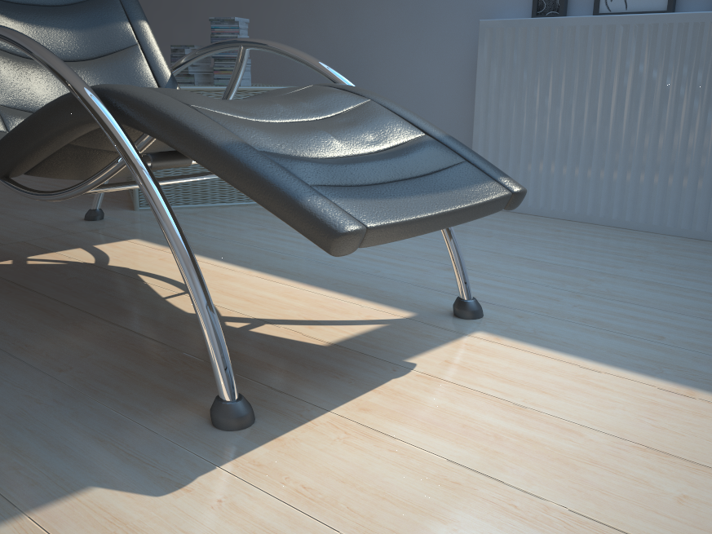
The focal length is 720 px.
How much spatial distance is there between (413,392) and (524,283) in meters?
0.84

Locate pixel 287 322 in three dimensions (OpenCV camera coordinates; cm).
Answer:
(-16, 13, 173)

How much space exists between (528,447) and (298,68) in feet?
10.4

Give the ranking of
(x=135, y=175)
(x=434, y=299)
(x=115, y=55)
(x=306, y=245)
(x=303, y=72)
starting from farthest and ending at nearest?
1. (x=303, y=72)
2. (x=306, y=245)
3. (x=115, y=55)
4. (x=434, y=299)
5. (x=135, y=175)

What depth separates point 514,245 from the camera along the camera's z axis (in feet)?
8.32

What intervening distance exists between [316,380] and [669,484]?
2.12 ft

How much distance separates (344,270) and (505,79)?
1.35m

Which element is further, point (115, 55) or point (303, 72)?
point (303, 72)

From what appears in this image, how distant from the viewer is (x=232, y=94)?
220 centimetres

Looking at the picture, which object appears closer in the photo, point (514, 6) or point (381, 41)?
point (514, 6)

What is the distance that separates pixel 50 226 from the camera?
2731 mm

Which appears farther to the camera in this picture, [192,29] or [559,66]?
[192,29]

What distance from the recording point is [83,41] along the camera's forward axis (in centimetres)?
217

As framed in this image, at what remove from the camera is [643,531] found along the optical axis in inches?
37.6

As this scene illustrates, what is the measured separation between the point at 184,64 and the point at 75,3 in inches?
14.4

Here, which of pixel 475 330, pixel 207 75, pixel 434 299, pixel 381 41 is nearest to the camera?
pixel 475 330

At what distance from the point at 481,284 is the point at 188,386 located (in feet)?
3.22

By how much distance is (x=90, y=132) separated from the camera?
1566mm

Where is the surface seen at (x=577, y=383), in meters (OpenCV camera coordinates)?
(0.43, 0.23, 1.41)

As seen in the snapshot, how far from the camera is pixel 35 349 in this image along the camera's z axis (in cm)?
154

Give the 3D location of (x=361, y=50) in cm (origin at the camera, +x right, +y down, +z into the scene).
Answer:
(3, -109, 366)

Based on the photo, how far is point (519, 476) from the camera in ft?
3.54

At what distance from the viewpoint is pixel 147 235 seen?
261cm
